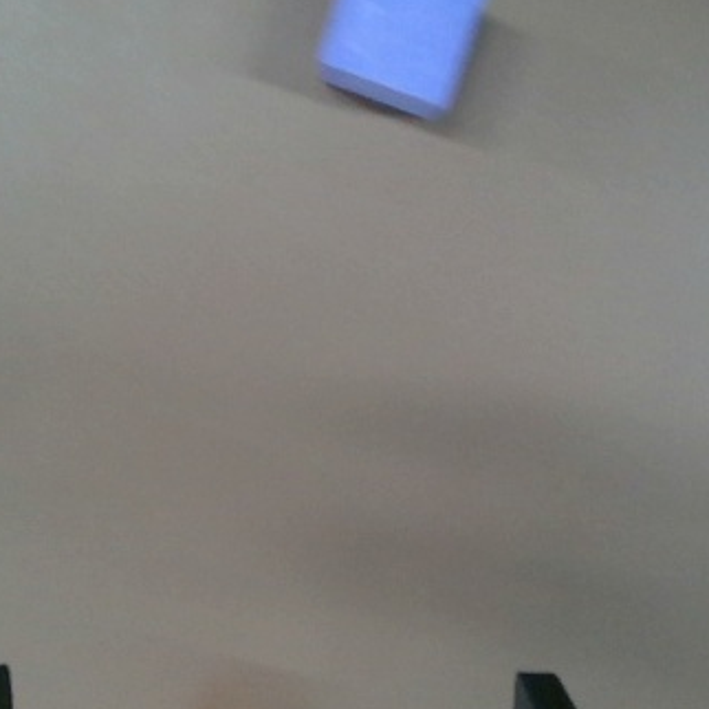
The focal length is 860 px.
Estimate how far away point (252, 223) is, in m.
0.448
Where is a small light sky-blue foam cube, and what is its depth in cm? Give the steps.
Position in the image: (406, 9)
Opposite edges: (336, 2), (471, 47)
Size in the image = sqrt((471 - 336)**2 + (47 - 2)**2) = 142 px
Actual size ~ 6.3 cm
Depth = focal length * actual size / size in the image = 860 * 6.3 / 142 = 38.2 cm
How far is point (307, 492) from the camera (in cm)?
48.0
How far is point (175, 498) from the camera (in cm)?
48.0
